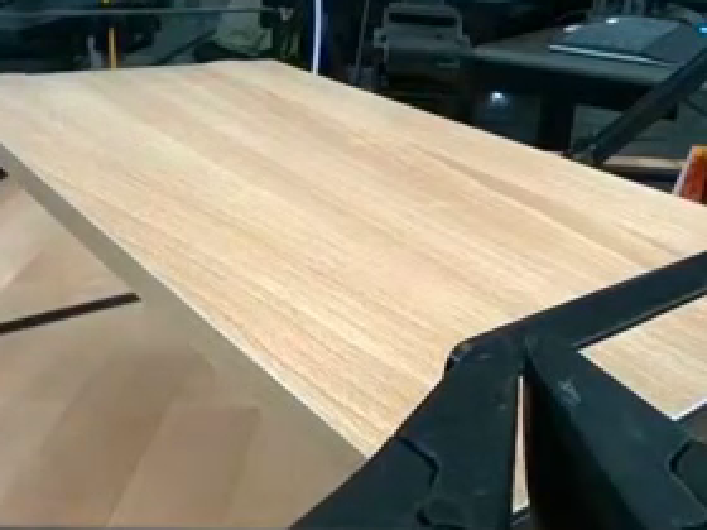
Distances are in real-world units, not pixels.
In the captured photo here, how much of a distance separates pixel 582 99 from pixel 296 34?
50.0cm

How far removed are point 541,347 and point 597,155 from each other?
0.671 meters

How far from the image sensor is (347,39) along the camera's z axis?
1.260m

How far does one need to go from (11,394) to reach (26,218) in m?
0.261

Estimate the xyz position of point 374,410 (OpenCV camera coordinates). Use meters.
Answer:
(0.005, 0.029, 0.167)

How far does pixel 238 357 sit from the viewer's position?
0.190 m

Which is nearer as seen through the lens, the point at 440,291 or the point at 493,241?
the point at 440,291

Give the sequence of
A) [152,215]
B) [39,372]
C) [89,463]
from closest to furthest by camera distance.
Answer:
[152,215] → [89,463] → [39,372]

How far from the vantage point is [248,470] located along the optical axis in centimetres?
38.9

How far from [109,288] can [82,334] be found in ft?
0.194

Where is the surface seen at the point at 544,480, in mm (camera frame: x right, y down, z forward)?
(21, 24, 89)

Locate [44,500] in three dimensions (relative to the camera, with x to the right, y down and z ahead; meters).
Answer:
(-0.131, 0.101, 0.368)

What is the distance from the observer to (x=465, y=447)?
0.072 m

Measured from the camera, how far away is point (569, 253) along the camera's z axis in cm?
25.1

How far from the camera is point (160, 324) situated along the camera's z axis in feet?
1.683

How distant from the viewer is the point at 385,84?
71.3 centimetres

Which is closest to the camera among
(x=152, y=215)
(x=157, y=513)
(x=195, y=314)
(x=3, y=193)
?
(x=195, y=314)

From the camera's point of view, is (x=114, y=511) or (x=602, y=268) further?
(x=114, y=511)

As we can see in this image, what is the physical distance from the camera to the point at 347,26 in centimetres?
125.7

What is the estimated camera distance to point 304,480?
1.264ft

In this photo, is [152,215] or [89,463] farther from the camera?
[89,463]

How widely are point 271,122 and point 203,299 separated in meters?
0.181

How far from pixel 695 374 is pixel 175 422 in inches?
11.69
